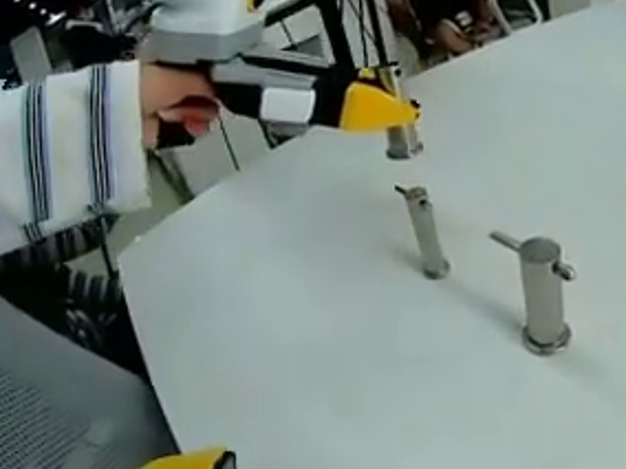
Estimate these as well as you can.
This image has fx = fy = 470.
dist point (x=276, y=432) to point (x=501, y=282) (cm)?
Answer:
16.3 cm
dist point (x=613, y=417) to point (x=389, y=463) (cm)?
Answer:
11.1 cm
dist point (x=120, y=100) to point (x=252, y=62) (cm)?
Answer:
9.5 cm
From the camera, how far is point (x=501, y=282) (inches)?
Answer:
10.6 in
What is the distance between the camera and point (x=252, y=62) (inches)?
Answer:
12.2 in
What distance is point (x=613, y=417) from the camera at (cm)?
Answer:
17.1 cm
